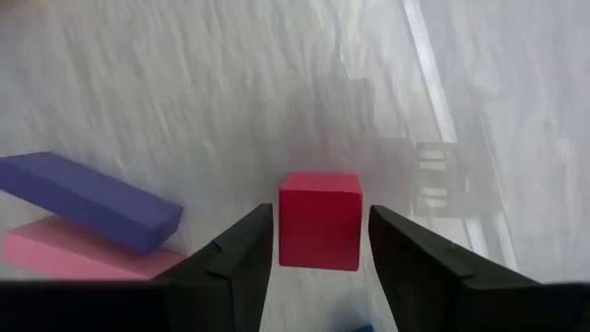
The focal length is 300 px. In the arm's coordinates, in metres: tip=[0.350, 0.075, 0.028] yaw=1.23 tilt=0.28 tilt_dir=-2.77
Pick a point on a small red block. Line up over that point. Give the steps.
Small red block: at (320, 231)
Spot straight below the gripper: (323, 216)
Offset right in the image ≈ 0.000 m
Offset up in the image ≈ -0.004 m
Image right, in the arm's axes = (cos(yaw), sin(yaw)) = (cos(1.23), sin(1.23)) = (0.334, 0.942)
Image up, in the arm's axes = (-sin(yaw), cos(yaw)) = (-0.942, 0.334)
Move = offset right × image right + offset up × image up = 0.000 × (0.334, 0.942) + (-0.004) × (-0.942, 0.334) = (0.004, -0.001) m
Goal = tip + move = (0.350, 0.075) + (0.004, -0.001) = (0.354, 0.074) m
Length of the move = √(0.004² + (-0.001)²) = 0.004 m
Lined up before the move (within 0.02 m)? 0.004 < 0.02, so yes
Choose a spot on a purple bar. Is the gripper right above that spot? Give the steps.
Purple bar: at (88, 197)
Spot straight below the gripper: (323, 216)
Offset right in the image ≈ -0.098 m
Offset up in the image ≈ 0.002 m
Image right, in the arm's axes = (cos(yaw), sin(yaw)) = (cos(1.23), sin(1.23)) = (0.334, 0.942)
Image up, in the arm's axes = (-sin(yaw), cos(yaw)) = (-0.942, 0.334)
Move = offset right × image right + offset up × image up = -0.098 × (0.334, 0.942) + 0.002 × (-0.942, 0.334) = (-0.035, -0.092) m
Goal = tip + move = (0.350, 0.075) + (-0.035, -0.092) = (0.315, -0.017) m
Length of the move = √((-0.035)² + (-0.092)²) = 0.098 m
Lined up (within 0.02 m)? 0.098 ≥ 0.02, so no
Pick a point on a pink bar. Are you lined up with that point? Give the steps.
Pink bar: at (64, 254)
Spot straight below the gripper: (323, 216)
Offset right in the image ≈ -0.113 m
Offset up in the image ≈ -0.024 m
Image right, in the arm's axes = (cos(yaw), sin(yaw)) = (cos(1.23), sin(1.23)) = (0.334, 0.942)
Image up, in the arm's axes = (-sin(yaw), cos(yaw)) = (-0.942, 0.334)
Move = offset right × image right + offset up × image up = -0.113 × (0.334, 0.942) + (-0.024) × (-0.942, 0.334) = (-0.015, -0.114) m
Goal = tip + move = (0.350, 0.075) + (-0.015, -0.114) = (0.335, -0.039) m
Length of the move = √((-0.015)² + (-0.114)²) = 0.115 m
Lined up (within 0.02 m)? 0.115 ≥ 0.02, so no
